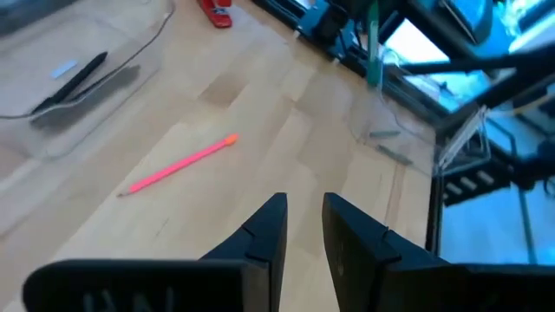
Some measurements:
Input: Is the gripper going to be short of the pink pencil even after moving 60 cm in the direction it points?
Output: No
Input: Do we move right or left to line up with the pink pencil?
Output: Left
